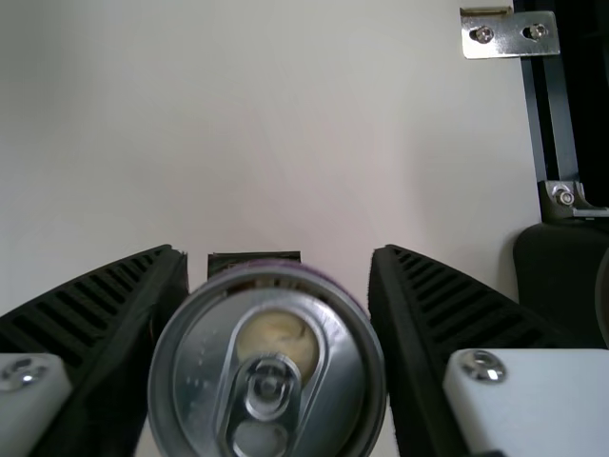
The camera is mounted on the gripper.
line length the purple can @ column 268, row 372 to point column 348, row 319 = 23mm
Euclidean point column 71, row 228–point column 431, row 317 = 231mm
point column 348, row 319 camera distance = 93mm
